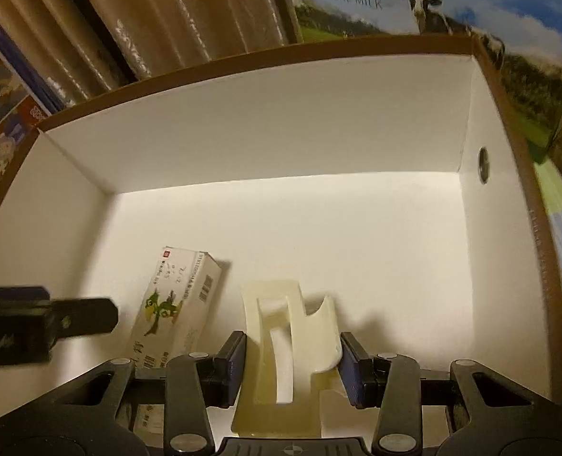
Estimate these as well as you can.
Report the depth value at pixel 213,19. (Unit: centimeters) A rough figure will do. about 111 cm
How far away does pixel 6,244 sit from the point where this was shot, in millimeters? about 226 mm
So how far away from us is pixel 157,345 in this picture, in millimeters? about 209 mm
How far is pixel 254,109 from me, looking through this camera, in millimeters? about 221 mm
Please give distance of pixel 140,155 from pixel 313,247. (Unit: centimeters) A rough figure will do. about 16 cm
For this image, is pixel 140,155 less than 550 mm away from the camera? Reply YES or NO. YES
